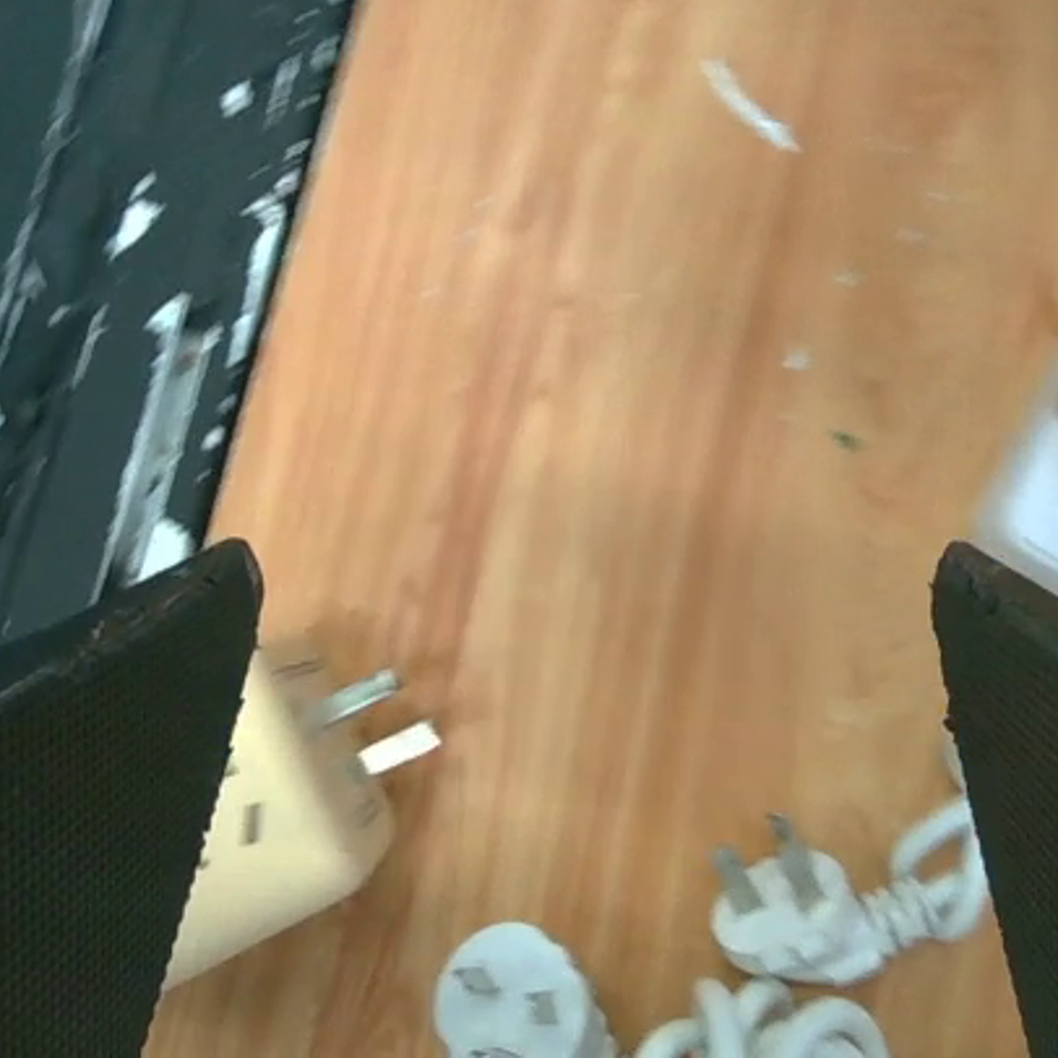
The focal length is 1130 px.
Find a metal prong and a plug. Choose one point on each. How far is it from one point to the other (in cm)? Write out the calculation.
Metal prong: at (741, 889), depth ≈ 26.1 cm
Plug: at (512, 999), depth ≈ 24.7 cm
Offset in the image plane ≈ 5.5 cm
Depth offset = 26.1 - 24.7 = 1.4 cm
Total distance = √(offset in the image plane² + depth offset²) = √(5.5² + 1.4²) = 5.7 cm
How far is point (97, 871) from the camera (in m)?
0.11
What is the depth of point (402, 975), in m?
0.27
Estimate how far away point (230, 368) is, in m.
0.29
